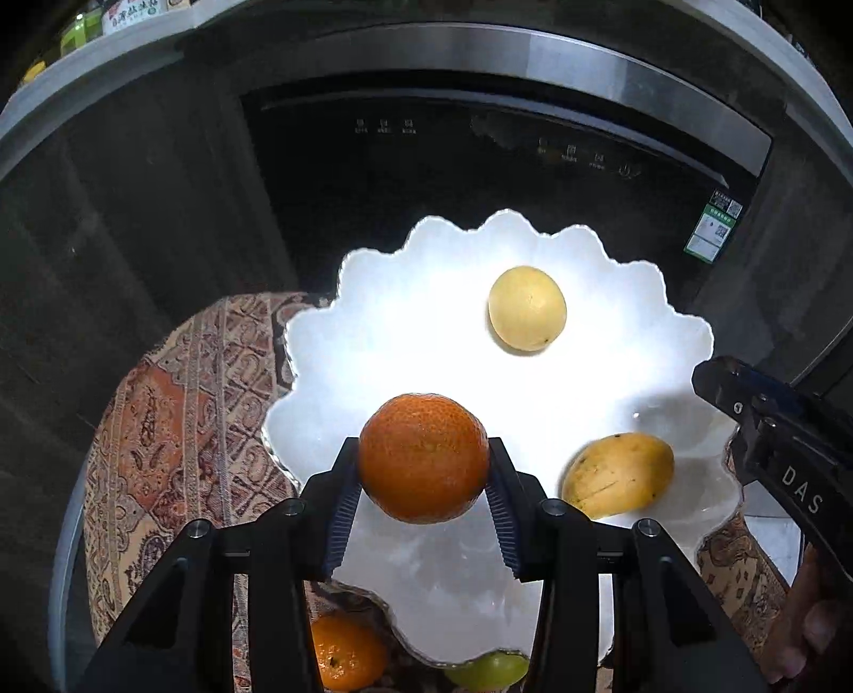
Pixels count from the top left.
Q: I'm wondering how far the small yellow fruit @ (525, 301) is from the white scalloped bowl @ (407, 321). (in meters) A rough figure will do.
A: ~0.08 m.
Q: What's the distance from my viewpoint to the white scalloped bowl in meters? A rough figure will do.
A: ~0.22 m.
Q: What's the grasp width for the small yellow fruit @ (525, 301) in meters? A rough figure will do.
A: ~0.06 m.
Q: please estimate depth for the small yellow fruit @ (525, 301)
(in meters) A rough figure will do.
A: ~0.20 m.
